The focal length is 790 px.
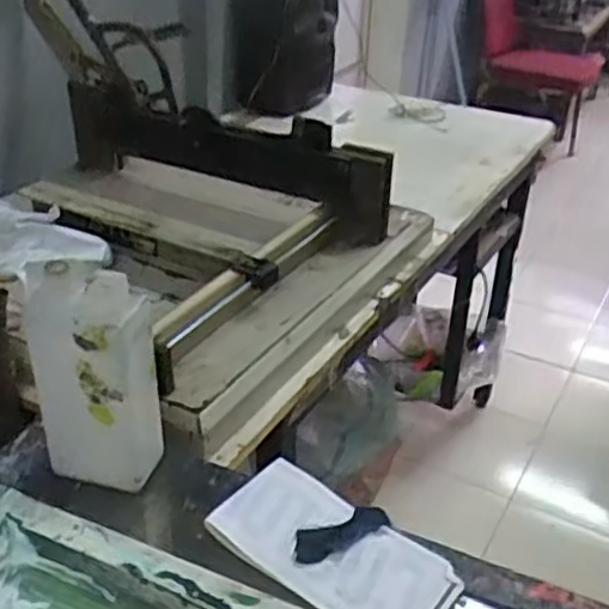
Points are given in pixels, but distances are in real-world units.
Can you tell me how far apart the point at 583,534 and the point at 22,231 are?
1.621 m

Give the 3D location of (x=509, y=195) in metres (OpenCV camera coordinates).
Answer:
(0.430, -0.228, 1.672)

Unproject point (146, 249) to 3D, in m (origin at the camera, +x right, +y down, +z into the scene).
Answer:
(-0.223, -0.078, 1.121)

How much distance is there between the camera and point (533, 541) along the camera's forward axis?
2.058m

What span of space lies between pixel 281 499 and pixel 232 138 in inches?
25.14

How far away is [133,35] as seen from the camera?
1.131 meters

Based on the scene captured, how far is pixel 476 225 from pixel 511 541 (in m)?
0.985

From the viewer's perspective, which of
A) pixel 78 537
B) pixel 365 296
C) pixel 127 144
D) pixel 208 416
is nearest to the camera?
pixel 78 537

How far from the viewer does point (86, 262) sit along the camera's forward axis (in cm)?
105.7

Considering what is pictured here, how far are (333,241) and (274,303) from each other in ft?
0.541

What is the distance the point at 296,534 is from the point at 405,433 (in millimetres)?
1338

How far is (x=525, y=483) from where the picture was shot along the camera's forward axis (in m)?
2.074

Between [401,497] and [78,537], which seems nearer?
[78,537]

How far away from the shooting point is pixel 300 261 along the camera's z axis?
1.132m

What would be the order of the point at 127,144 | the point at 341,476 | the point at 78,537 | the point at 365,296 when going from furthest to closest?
the point at 341,476, the point at 127,144, the point at 365,296, the point at 78,537

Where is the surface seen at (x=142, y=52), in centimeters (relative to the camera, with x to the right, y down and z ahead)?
(-23.1, -36.1, 114.4)

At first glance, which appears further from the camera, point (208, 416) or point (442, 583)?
point (208, 416)

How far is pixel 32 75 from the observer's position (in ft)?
4.475

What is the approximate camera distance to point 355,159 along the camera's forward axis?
1.167 m

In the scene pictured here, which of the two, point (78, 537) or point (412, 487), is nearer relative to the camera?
point (78, 537)

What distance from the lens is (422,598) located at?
64.7 centimetres

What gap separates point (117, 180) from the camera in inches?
55.30

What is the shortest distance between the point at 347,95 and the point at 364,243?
28.60 inches
